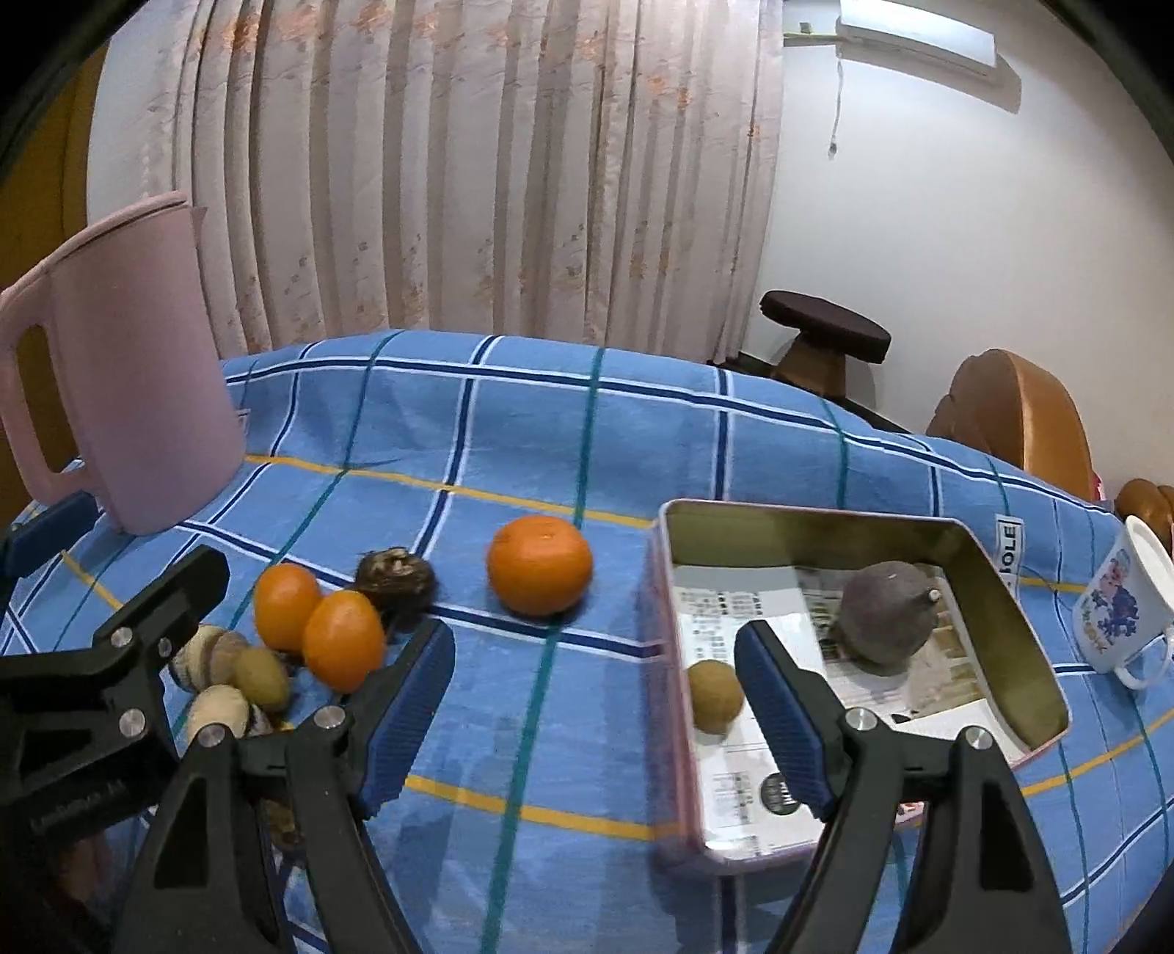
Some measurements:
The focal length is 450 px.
[INFO] farther from lens, the small brown fruit near [716, 693] or the lone orange: lone orange
[INFO] the lone orange grasp width (inches): 1.8
[INFO] distance from camera to the purple fruit near [888, 613] (inches): 6.4
